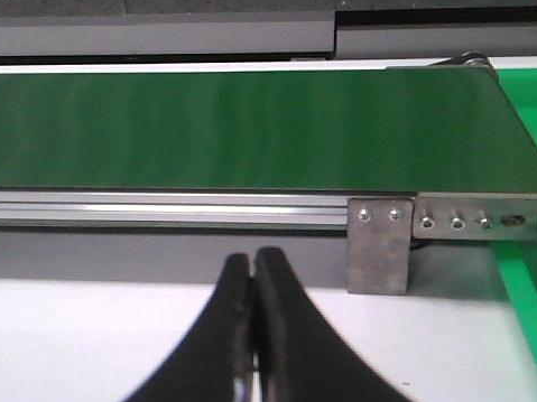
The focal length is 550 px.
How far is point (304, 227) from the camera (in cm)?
30.6
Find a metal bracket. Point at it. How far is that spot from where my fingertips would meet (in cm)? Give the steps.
Where the fingertips would meet: pixel (264, 293), depth ≈ 11.7 cm
Metal bracket: pixel (379, 222), depth ≈ 29.3 cm
Ahead = object depth − fingertip depth = 29.3 − 11.7 = 17.6 cm
Right of the fingertips ≈ 6.6 cm
Down from the fingertips ≈ 1.0 cm
Distance = √(ahead² + right² + down²) = √(17.6² + 6.6² + 1.0²) = 18.8 cm
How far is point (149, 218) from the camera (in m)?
0.310
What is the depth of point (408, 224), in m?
0.291
